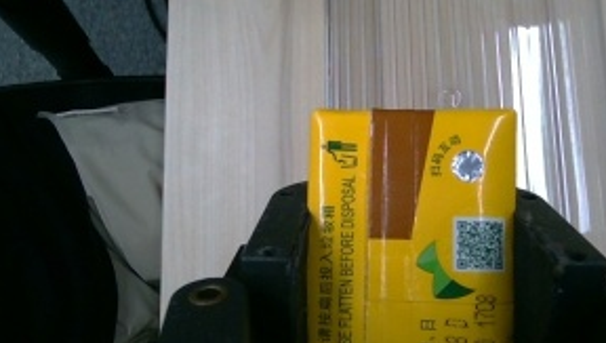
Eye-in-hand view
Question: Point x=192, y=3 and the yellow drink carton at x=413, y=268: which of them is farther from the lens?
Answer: Probably point x=192, y=3.

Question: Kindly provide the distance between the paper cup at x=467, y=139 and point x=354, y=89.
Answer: I don't see a paper cup.

